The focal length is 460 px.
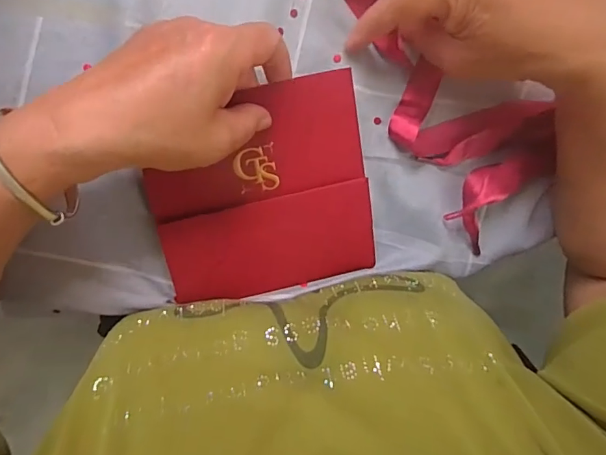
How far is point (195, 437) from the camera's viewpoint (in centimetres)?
23.1

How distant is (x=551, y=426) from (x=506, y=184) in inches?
5.86

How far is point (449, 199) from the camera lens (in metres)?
0.33

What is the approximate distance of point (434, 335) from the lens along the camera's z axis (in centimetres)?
27.6

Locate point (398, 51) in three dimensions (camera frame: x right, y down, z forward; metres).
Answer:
(0.063, -0.119, 0.305)

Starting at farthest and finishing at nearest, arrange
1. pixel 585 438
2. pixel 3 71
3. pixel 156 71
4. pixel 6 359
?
pixel 6 359, pixel 3 71, pixel 585 438, pixel 156 71

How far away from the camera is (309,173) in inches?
11.72

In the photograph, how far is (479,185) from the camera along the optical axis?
12.75 inches

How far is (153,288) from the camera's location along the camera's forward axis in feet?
1.00

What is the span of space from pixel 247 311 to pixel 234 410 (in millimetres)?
62

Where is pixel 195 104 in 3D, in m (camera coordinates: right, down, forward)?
(-0.050, -0.057, 0.206)

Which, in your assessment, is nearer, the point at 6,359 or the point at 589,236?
the point at 589,236

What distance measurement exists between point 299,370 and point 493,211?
0.616 feet

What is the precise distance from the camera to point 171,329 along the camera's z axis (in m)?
0.28

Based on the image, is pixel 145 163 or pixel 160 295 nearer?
pixel 145 163

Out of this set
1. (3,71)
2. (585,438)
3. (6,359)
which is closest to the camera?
(585,438)

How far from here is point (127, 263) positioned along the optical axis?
0.972ft

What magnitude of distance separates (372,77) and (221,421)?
226 mm

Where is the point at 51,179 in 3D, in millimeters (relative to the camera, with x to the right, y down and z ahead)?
(-115, -22, 199)

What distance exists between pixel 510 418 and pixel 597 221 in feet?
0.51

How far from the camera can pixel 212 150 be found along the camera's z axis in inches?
8.77

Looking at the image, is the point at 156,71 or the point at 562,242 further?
the point at 562,242

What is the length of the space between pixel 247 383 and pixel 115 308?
0.11 metres
